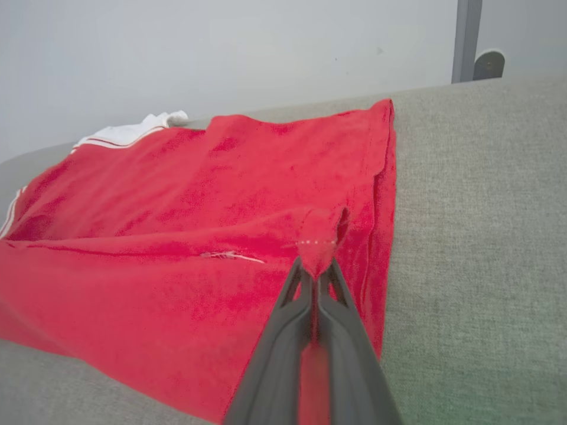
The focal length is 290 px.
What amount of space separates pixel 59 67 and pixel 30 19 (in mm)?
89

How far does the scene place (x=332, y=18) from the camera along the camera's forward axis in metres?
0.39

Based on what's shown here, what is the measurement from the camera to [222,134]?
27.9 cm

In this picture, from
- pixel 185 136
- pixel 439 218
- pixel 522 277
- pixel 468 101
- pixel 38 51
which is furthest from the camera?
pixel 38 51

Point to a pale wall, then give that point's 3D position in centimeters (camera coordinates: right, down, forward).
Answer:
(170,52), at (-18.5, -26.4, 49.7)

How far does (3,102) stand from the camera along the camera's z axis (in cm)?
69.5

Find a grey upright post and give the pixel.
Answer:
[465, 38]

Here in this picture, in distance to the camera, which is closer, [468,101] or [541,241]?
[541,241]

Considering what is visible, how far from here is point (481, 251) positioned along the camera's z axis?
0.15 metres

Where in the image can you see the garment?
(170,236)

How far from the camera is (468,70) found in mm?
416

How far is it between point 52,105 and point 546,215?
86.5 cm

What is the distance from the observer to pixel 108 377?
0.623 feet

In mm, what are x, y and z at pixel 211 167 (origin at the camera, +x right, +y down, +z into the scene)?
(-61, -39, 261)

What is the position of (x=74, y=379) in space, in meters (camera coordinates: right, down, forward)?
(-0.137, 0.110, 0.200)

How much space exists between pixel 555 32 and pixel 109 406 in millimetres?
660

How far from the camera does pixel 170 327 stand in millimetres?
172

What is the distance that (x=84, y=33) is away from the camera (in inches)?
19.92

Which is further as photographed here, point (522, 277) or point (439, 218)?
point (439, 218)

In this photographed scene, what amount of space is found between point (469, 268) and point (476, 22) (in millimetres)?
404
